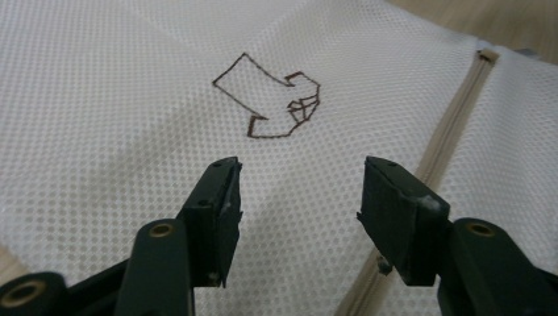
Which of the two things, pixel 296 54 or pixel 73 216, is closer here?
pixel 73 216

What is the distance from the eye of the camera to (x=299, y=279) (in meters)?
0.131

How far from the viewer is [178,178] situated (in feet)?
0.492

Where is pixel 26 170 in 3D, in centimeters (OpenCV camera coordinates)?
(-12.4, 0.6, 13.9)

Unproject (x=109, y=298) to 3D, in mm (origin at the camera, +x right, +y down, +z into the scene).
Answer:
(-37, 31, 62)

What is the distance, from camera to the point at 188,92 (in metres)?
0.176

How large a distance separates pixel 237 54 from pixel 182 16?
0.194 ft

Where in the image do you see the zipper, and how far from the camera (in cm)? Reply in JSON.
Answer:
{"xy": [453, 125], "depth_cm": 17.8}

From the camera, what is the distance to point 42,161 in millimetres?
143

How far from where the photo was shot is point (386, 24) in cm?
23.2

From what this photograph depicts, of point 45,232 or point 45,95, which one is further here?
point 45,95

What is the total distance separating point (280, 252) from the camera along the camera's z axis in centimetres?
13.7

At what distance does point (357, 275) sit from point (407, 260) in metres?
0.067

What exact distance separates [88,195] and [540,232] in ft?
0.761

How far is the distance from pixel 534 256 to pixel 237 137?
16.6 centimetres

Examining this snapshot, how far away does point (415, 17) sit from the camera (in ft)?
0.796

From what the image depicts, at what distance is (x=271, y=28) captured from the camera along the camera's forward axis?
212mm
